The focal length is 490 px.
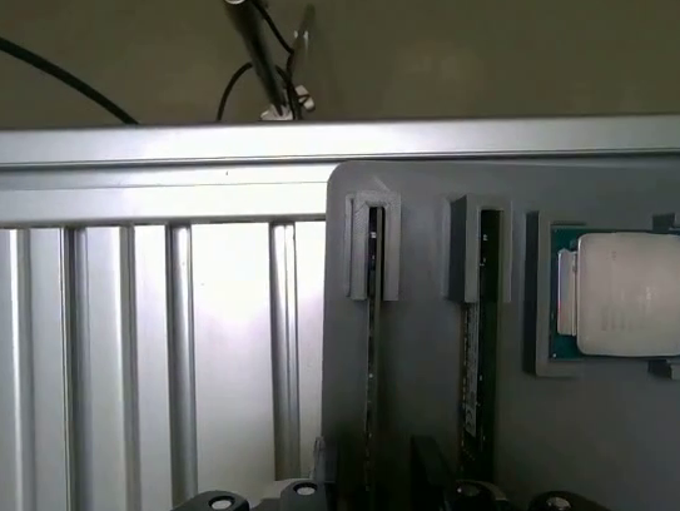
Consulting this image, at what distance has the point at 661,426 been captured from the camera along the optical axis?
0.18m

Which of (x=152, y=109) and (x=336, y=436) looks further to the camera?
(x=152, y=109)

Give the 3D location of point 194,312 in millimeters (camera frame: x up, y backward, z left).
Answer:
(-22, -190, 56)

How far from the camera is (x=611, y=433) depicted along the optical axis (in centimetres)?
17.8

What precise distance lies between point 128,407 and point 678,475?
0.21 meters

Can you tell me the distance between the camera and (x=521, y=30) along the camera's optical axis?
41.65 inches

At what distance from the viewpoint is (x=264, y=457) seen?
0.618 feet

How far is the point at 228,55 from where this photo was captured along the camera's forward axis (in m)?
1.06

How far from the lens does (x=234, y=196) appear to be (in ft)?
0.62

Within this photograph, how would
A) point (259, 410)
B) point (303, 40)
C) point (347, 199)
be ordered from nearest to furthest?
1. point (347, 199)
2. point (259, 410)
3. point (303, 40)

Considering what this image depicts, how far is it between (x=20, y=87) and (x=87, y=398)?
44.85 inches

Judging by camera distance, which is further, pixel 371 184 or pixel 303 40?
pixel 303 40

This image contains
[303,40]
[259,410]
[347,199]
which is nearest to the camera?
[347,199]

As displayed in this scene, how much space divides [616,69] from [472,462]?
3.743 feet

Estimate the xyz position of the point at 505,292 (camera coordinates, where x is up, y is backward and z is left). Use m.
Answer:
(-0.012, -0.158, -0.053)

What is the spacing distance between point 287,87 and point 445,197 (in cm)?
52.0

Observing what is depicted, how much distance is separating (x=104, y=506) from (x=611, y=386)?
0.20 meters

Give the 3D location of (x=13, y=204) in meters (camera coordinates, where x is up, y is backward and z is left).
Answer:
(0.020, -0.187, 0.126)

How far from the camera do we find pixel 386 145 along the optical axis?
0.19 meters

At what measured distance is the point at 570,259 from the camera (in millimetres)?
168

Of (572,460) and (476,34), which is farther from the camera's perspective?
(476,34)

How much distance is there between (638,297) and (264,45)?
39.7 centimetres

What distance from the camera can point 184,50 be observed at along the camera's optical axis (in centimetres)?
106.0
